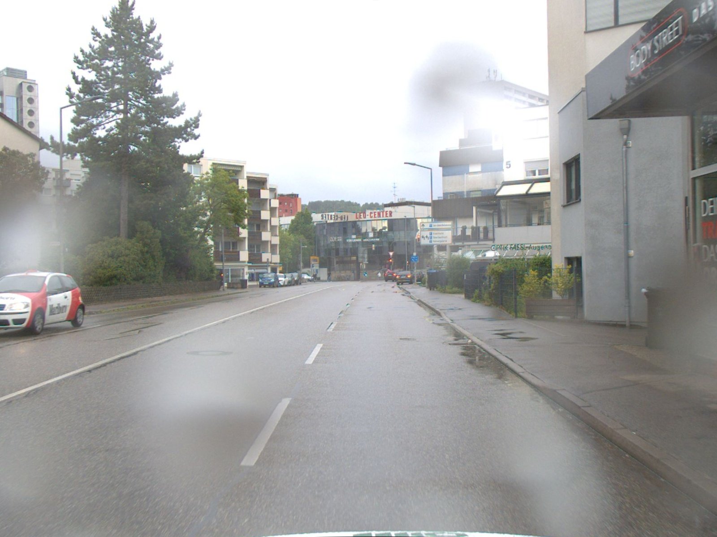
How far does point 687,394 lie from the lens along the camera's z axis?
761 centimetres

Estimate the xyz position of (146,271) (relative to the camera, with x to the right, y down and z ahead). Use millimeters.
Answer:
(-12137, 161, 41673)

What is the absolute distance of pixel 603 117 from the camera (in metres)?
9.22

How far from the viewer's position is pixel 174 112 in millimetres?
41893

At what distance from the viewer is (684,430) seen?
240 inches

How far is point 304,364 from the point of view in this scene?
1139 cm

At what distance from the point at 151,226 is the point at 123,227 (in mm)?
2034

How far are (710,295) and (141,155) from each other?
35.1m

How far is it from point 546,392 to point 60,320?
556 inches

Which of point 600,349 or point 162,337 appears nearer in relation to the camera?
point 600,349

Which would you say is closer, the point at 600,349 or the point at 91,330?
the point at 600,349

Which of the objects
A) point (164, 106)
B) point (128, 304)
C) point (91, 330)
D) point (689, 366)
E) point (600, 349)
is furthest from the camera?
point (164, 106)

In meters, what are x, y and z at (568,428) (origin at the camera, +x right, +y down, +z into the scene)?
(2.02, 1.47, 6.94)

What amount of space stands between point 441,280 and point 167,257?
17795 millimetres

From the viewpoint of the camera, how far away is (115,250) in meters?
39.7

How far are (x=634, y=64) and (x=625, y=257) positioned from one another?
12.8 m

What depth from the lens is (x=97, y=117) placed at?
43.8 meters

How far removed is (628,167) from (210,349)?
12.4 meters

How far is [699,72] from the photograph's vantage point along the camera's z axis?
7.59m

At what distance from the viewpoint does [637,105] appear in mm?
9060

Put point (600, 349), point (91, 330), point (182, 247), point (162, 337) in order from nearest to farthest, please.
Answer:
point (600, 349) < point (162, 337) < point (91, 330) < point (182, 247)

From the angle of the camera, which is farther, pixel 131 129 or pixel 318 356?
pixel 131 129

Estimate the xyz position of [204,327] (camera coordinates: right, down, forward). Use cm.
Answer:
(-380, 139, 1791)
